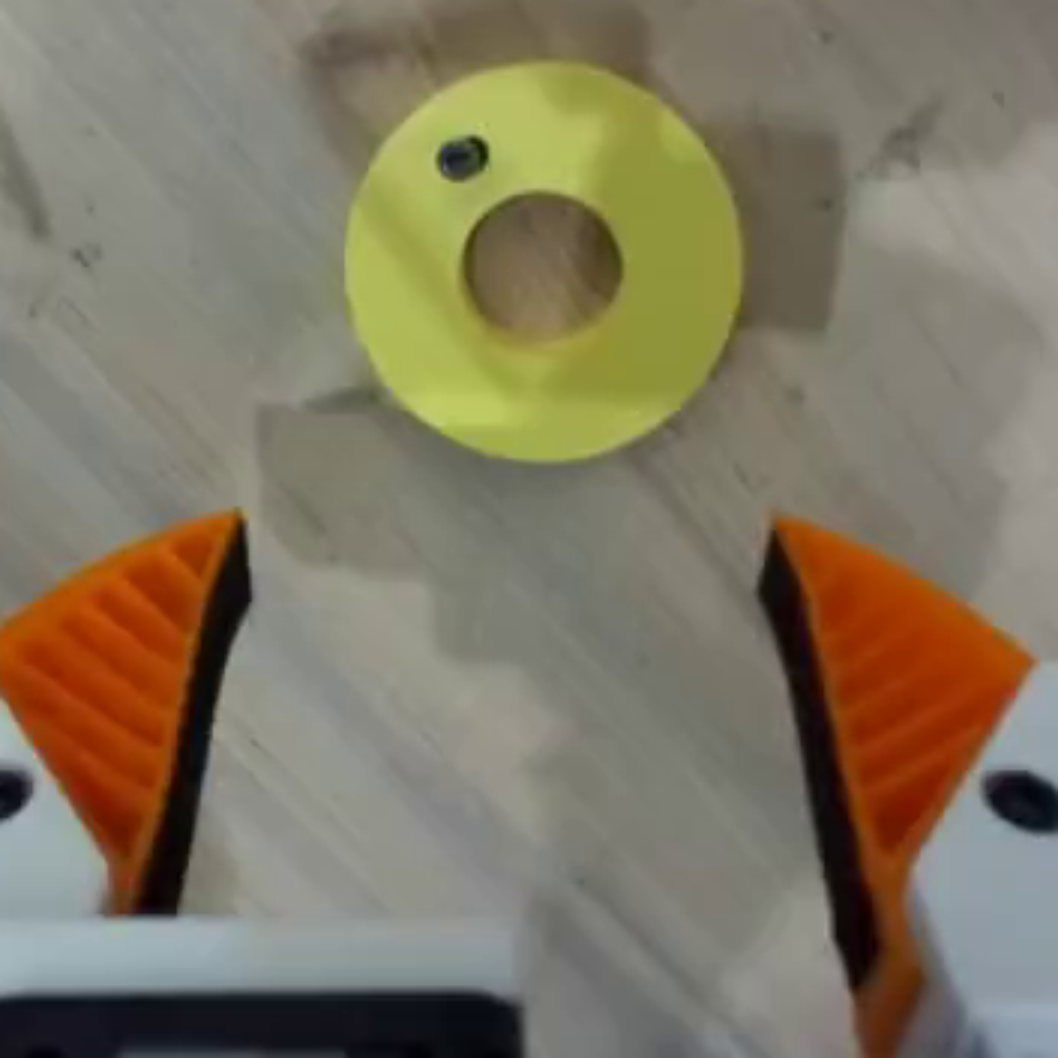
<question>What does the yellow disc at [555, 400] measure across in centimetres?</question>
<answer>8.7</answer>
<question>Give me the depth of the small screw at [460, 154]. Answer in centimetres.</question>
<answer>23.8</answer>
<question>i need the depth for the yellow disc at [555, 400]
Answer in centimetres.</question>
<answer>25.5</answer>
